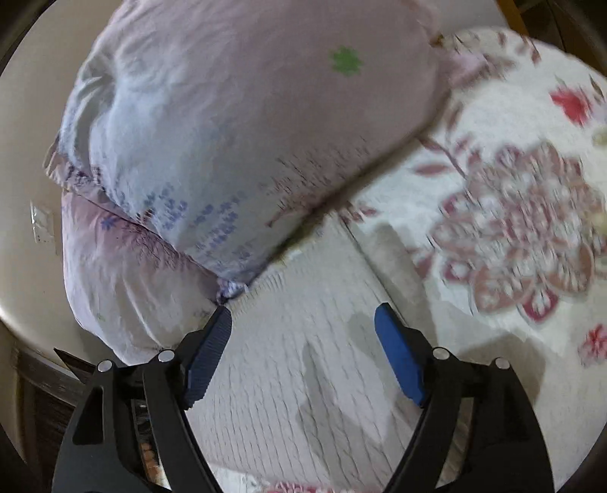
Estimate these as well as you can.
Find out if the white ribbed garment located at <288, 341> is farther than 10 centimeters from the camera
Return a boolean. true
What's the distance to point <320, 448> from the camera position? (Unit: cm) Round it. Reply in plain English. Along the camera's viewing axis, point <320, 448> is 13 centimeters out.
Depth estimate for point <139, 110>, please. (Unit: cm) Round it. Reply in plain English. Looking through the camera, point <139, 110> is about 12 centimeters away.
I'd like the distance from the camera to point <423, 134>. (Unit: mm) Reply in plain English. Relative to the camera, point <423, 134> sits at a depth of 184 millimeters.
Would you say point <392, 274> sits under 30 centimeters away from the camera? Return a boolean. true
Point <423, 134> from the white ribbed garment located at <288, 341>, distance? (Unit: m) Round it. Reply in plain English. A string stretched from point <423, 134> to the white ribbed garment located at <288, 341> would measure 0.24 meters.
